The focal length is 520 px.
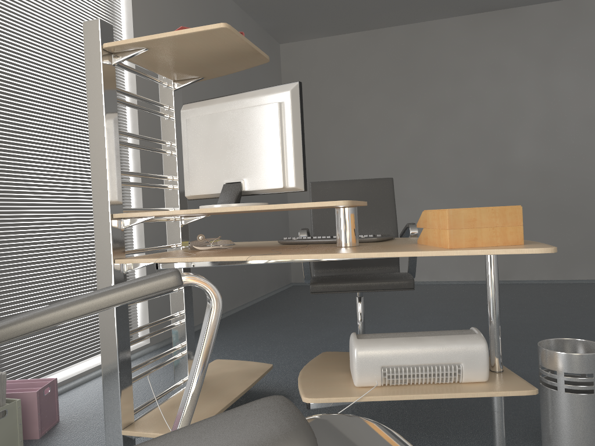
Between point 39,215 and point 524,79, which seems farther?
point 524,79

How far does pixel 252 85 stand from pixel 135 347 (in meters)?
3.14

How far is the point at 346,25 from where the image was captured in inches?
231

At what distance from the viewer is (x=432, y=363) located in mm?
1643

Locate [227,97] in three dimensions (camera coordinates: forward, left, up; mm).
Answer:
(1893, 257, 462)

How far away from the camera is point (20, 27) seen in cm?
261

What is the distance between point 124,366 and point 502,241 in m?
1.33

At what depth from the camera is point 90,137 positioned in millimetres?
1798

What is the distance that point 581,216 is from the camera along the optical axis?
5.44m

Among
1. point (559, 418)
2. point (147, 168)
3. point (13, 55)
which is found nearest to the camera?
point (559, 418)

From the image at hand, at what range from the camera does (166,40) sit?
172 cm

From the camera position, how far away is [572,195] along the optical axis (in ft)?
17.9

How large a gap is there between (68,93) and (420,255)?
92.7 inches

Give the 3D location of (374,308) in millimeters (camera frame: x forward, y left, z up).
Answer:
(4587, -685, -758)

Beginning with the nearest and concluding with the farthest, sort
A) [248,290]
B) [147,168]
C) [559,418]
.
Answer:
[559,418], [147,168], [248,290]

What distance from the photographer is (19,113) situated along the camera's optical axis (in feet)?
8.46

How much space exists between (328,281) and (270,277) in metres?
3.34

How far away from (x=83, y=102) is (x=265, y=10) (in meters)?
2.87

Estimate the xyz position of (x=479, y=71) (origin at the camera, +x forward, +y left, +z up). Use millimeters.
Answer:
(5700, -2009, 1681)

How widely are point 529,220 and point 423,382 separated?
449cm

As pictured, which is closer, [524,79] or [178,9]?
[178,9]

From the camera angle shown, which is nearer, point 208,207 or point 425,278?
point 208,207

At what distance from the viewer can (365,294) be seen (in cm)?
541
